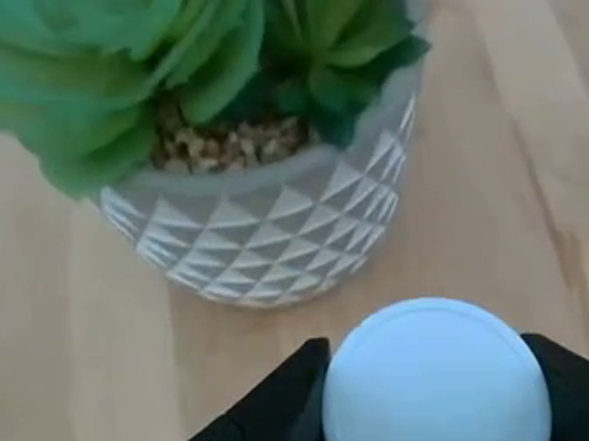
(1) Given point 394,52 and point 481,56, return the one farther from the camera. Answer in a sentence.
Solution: When point 394,52 and point 481,56 are compared by camera distance, the farther is point 481,56.
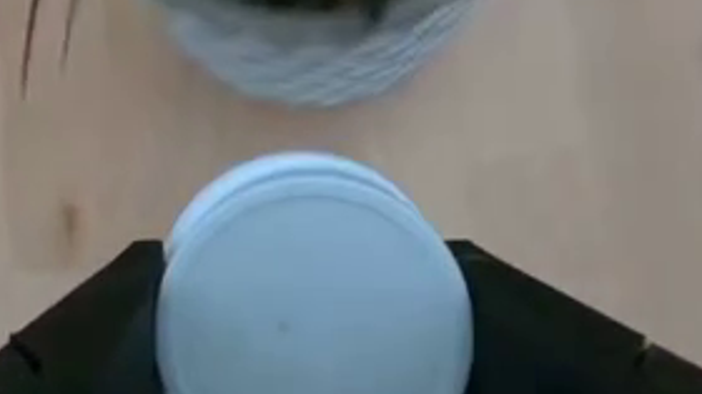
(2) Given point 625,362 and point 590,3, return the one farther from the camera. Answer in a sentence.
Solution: When point 625,362 and point 590,3 are compared by camera distance, the farther is point 590,3.
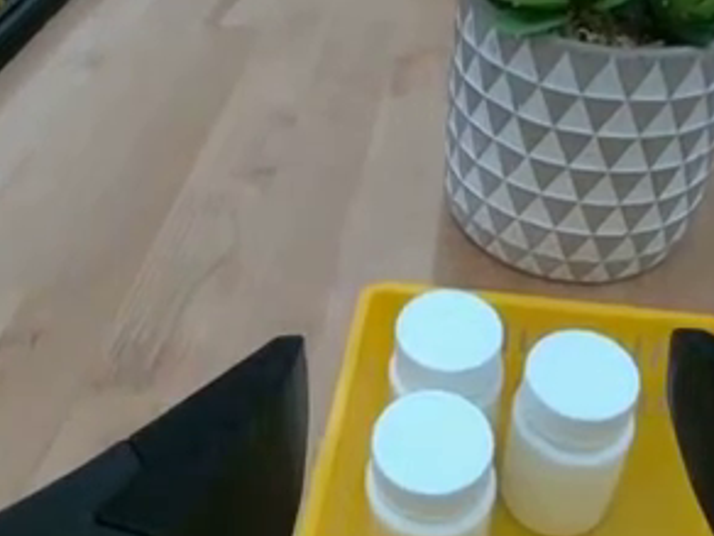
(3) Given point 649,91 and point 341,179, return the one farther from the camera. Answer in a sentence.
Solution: When point 649,91 and point 341,179 are compared by camera distance, the farther is point 341,179.
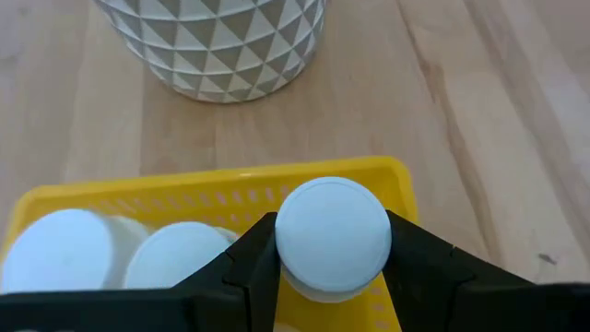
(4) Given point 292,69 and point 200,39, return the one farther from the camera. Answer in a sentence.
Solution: When point 292,69 and point 200,39 are compared by camera distance, the farther is point 292,69.
